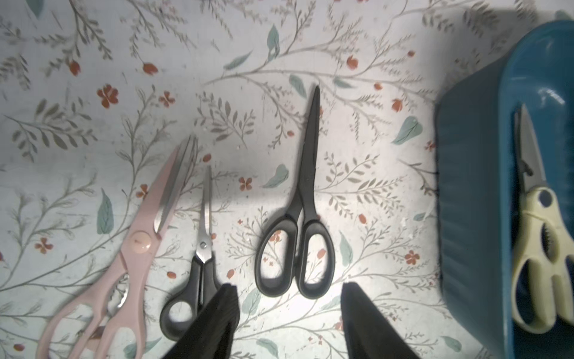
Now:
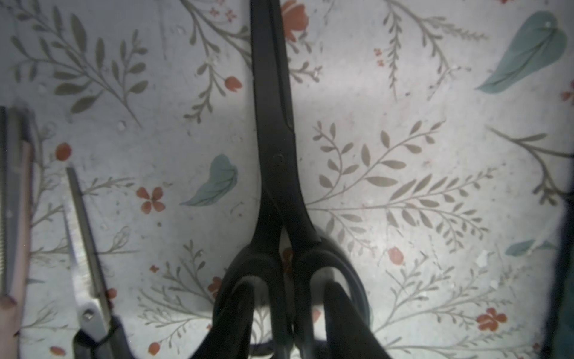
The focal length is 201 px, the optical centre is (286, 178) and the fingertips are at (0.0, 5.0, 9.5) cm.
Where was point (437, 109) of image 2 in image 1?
[376, 150]
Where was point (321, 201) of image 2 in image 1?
[326, 188]
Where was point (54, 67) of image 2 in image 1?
[213, 121]
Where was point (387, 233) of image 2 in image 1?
[358, 206]
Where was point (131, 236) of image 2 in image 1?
[231, 202]
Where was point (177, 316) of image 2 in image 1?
[247, 251]
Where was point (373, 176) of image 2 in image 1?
[350, 178]
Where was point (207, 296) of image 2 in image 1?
[265, 239]
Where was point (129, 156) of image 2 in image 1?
[238, 162]
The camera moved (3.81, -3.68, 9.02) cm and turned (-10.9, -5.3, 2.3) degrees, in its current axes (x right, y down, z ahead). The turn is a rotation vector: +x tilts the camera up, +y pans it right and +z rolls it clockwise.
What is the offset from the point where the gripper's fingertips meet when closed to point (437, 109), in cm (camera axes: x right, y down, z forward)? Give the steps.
Match in image 1: (376, 150)
Lens distortion: small
Corrected for the turn = (376, 150) rotated by (10.9, 5.3, -2.3) degrees = (402, 103)
Disparity in x = 402 - 437 = -35 px
Pixels from centre = 402 - 286 = 116 px
Depth = (focal length * move right - pixels from centre * move ahead) / disparity = (201 * 3.81 - 116 * 9.02) / (-35) = (765.81 - 1046.32) / (-35) = -280.51 / (-35) = 8.0 cm
Right of the camera ~ 6.0 cm
Down from the camera ~ -2.6 cm
From the fingertips = (right, down, depth) - fingertips = (6.0, -2.6, 8.0) - (0.0, 5.0, 9.5) = (6.0, -7.6, -1.5) cm
If I closed now, would that point be between the fingertips? no
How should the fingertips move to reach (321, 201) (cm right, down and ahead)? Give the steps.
Match in image 1: (326, 188)
Lens distortion: small
Corrected for the turn = (326, 188) rotated by (10.9, 5.3, -2.3) degrees = (346, 147)
Disparity in y = 147 - 201 = -54 px
Pixels from centre = 147 - 178 = -31 px
Depth = (focal length * move down - pixels from centre * move ahead) / disparity = (201 * (-3.68) - (-31) * 9.02) / (-54) = (-739.68 - (-279.62)) / (-54) = -460.06 / (-54) = 8.5 cm
Right of the camera = (x - centre x) * depth / focal length = (321 - 286) * 8.5 / 201 = 1.5 cm
Down from the camera = (y - centre y) * depth / focal length = (201 - 178) * 8.5 / 201 = 1.0 cm
From the fingertips = (right, down, depth) - fingertips = (1.5, 1.0, 8.5) - (0.0, 5.0, 9.5) = (1.5, -4.0, -1.0) cm
If I closed now, would that point be between the fingertips? no
